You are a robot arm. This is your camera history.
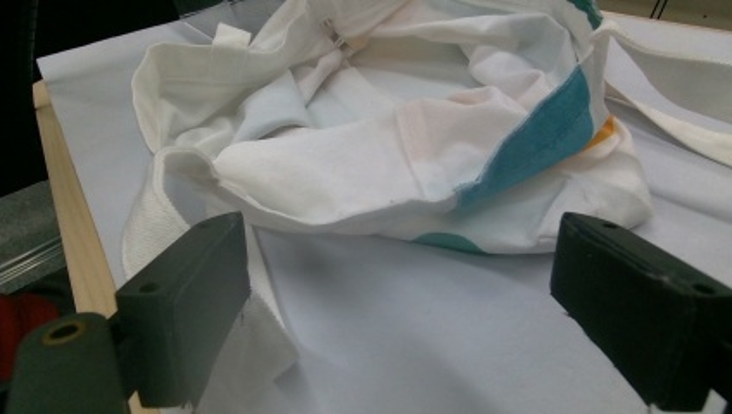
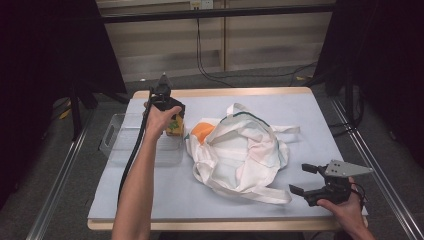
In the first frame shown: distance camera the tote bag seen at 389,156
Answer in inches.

9 in

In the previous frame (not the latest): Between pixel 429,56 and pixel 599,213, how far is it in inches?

8 in

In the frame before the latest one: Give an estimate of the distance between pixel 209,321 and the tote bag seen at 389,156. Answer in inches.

7 in

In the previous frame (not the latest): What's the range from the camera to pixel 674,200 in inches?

8 in

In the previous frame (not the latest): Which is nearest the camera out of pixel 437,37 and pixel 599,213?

Pixel 599,213

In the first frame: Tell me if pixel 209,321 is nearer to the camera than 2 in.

No

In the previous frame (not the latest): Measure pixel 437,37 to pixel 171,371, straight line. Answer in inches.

12 in

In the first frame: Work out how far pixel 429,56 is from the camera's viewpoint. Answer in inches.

13 in

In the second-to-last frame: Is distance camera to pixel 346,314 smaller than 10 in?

Yes

